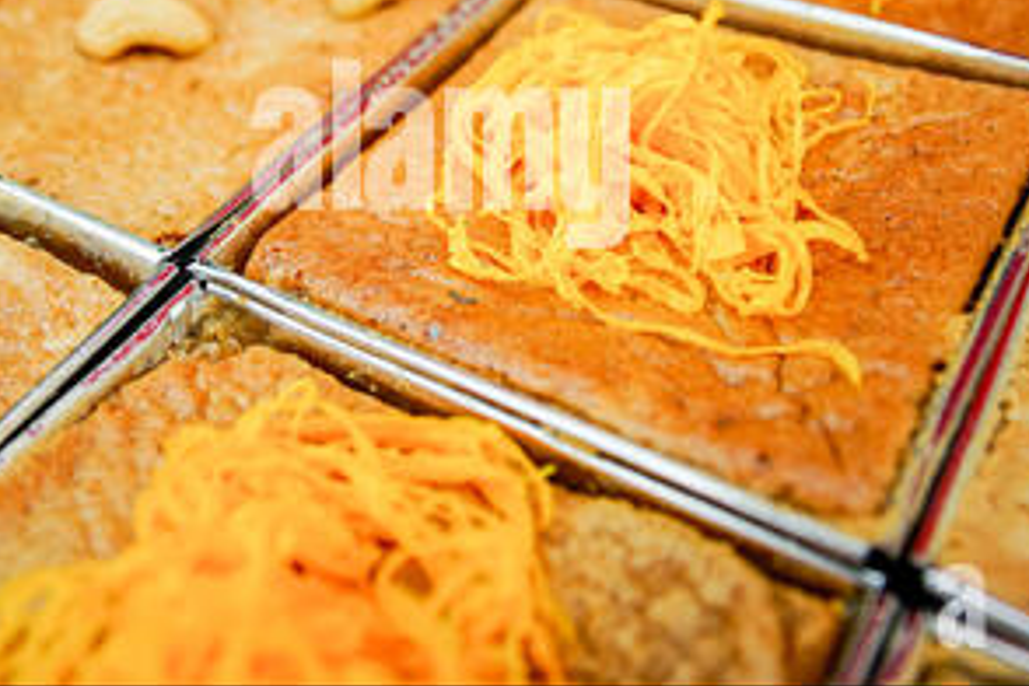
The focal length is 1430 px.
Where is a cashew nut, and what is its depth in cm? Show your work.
Pixel: (141, 26)
Edges: (75, 29), (208, 26)
Size in the image = sqrt((208 - 75)^2 + (29 - 26)^2) = 133 px
Actual size ≈ 2.2 cm
Depth = focal length * actual size / size in the image = 1430 * 2.2 / 133 = 23.7 cm
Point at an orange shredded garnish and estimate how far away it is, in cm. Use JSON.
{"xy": [302, 565], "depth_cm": 15.8}
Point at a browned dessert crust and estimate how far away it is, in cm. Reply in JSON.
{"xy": [586, 551], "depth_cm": 17.0}
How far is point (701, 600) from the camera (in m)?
0.16
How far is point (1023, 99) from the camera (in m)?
0.21
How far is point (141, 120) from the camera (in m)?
0.23
